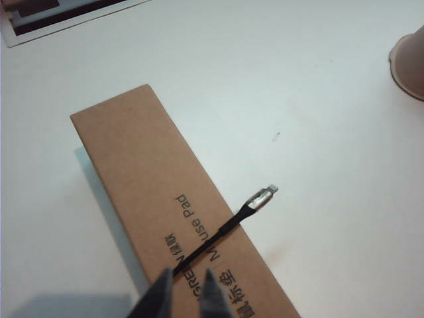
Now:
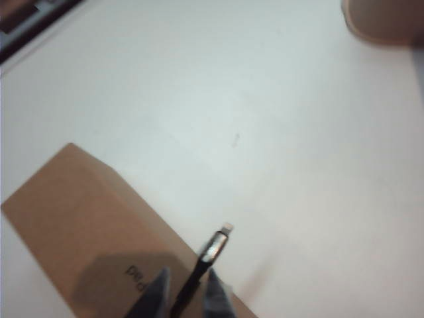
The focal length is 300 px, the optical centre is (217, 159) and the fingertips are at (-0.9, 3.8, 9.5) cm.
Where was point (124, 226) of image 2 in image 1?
[182, 161]
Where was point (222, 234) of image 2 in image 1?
[268, 191]
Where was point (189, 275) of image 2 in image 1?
[232, 216]
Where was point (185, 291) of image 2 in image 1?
[227, 227]
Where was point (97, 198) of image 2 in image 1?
[162, 133]
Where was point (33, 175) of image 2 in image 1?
[108, 100]
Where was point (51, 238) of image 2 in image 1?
[113, 152]
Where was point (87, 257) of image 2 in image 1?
[144, 176]
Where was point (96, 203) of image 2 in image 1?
[161, 137]
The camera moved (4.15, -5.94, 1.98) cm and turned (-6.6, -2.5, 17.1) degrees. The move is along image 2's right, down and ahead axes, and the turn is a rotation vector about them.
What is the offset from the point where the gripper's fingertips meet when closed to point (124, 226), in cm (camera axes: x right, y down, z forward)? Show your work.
In image 1: (182, 161)
Lens distortion: small
Corrected for the turn = (182, 161) rotated by (6.6, 2.5, -17.1) degrees = (192, 135)
Shift in y = 135 - 226 = -91 px
Pixels from centre = 135 - 159 = -24 px
Depth = (focal length * move down - pixels from centre * move ahead) / shift = (300 * (-5.94) - (-24) * 1.98) / (-91) = (-1782 - (-47.52)) / (-91) = -1734.48 / (-91) = 19.1 cm
Right of the camera = (x - centre x) * depth / focal length = (124 - 217) * 19.1 / 300 = -5.9 cm
Down from the camera = (y - centre y) * depth / focal length = (226 - 159) * 19.1 / 300 = 4.3 cm
From the fingertips = (right, down, depth) - fingertips = (-5.9, 4.3, 19.1) - (-0.9, 3.8, 9.5) = (-5.0, 0.5, 9.6) cm
If I closed now, would that point be between the fingertips? no
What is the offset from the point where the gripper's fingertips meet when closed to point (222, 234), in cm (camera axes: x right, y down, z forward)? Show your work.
In image 1: (268, 191)
Lens distortion: small
Corrected for the turn = (268, 191) rotated by (6.6, 2.5, -17.1) degrees = (283, 139)
Shift in y = 139 - 234 = -95 px
Pixels from centre = 139 - 159 = -20 px
Depth = (focal length * move down - pixels from centre * move ahead) / shift = (300 * (-5.94) - (-20) * 1.98) / (-95) = (-1782 - (-39.6)) / (-95) = -1742.4 / (-95) = 18.3 cm
Right of the camera = (x - centre x) * depth / focal length = (222 - 217) * 18.3 / 300 = 0.3 cm
Down from the camera = (y - centre y) * depth / focal length = (234 - 159) * 18.3 / 300 = 4.6 cm
From the fingertips = (right, down, depth) - fingertips = (0.3, 4.6, 18.3) - (-0.9, 3.8, 9.5) = (1.2, 0.8, 8.8) cm
If I closed now, would that point be between the fingertips? no
